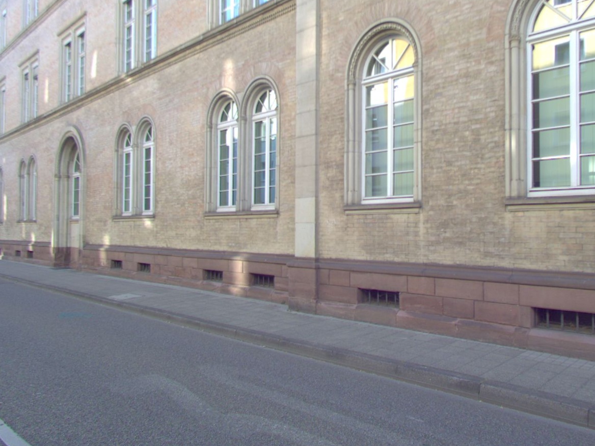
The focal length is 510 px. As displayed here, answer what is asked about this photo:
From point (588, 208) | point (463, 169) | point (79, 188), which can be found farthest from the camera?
point (79, 188)

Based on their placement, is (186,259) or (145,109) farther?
(145,109)

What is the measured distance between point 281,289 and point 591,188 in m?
5.86

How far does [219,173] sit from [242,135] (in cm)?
146

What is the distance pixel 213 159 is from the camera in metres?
12.3

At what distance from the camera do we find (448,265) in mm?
6884

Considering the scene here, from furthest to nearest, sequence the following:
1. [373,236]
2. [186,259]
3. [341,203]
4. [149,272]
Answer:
[149,272]
[186,259]
[341,203]
[373,236]

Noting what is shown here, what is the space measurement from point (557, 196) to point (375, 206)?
2.78 m

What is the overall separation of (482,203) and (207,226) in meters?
7.25

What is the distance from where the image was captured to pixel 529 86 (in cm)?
627

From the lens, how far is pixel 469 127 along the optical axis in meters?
6.63

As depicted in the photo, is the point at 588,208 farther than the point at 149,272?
No

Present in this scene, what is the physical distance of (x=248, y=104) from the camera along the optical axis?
11189mm

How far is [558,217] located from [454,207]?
1421 millimetres

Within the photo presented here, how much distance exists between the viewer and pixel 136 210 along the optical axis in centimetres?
1524

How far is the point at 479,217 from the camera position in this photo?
657 cm

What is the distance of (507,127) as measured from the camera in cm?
623

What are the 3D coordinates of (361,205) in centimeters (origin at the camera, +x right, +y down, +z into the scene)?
(104, -26, 808)

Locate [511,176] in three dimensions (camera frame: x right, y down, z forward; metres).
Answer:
(2.71, -0.57, 6.19)

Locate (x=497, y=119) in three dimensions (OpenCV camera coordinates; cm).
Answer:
(259, -129, 635)

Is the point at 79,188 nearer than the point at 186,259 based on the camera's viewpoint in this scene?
No

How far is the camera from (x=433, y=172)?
708 cm

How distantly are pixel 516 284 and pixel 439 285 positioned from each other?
1129 millimetres
